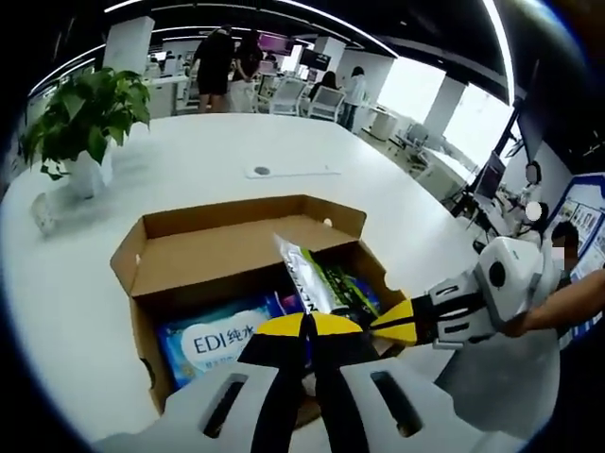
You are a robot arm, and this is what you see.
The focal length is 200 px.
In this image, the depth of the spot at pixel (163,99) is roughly 1.75 m.
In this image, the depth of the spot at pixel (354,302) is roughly 0.23 m.
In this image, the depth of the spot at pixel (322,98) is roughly 2.57 m.
